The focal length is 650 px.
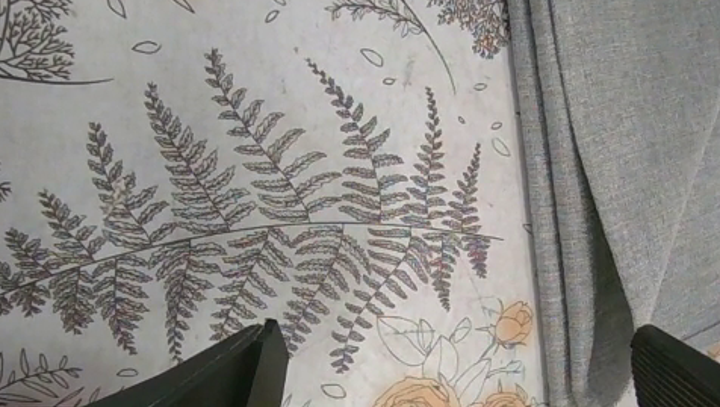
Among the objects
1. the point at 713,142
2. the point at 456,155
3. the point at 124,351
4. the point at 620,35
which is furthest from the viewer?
the point at 713,142

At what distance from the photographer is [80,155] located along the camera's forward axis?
0.592ft

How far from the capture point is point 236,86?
0.20m

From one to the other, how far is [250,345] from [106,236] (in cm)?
7.2

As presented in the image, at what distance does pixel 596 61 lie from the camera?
9.75 inches

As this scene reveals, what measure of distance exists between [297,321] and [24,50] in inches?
3.98

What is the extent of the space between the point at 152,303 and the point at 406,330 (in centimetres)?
8.3

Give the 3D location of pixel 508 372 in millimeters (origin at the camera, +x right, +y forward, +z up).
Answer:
(58, 245, -66)

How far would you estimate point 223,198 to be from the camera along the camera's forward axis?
19.6 cm

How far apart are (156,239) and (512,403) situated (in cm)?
14.6

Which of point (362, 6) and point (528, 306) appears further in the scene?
point (528, 306)

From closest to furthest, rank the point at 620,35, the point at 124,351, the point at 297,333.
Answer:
the point at 124,351 → the point at 297,333 → the point at 620,35

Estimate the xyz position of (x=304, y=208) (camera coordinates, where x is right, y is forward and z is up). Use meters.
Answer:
(-0.016, 0.207, -0.002)

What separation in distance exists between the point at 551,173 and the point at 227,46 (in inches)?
4.92

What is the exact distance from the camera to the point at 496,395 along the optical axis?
0.24 m

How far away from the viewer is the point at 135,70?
7.29 inches

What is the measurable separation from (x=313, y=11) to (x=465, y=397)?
0.14 metres

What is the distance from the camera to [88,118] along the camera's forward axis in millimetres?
181

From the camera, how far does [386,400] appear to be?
0.729 feet

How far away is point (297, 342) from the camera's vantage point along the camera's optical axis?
0.21 m

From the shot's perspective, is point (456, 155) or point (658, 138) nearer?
point (456, 155)

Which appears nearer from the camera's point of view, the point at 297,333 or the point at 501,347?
the point at 297,333

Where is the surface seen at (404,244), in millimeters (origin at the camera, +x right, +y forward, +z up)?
(16, 223, -14)
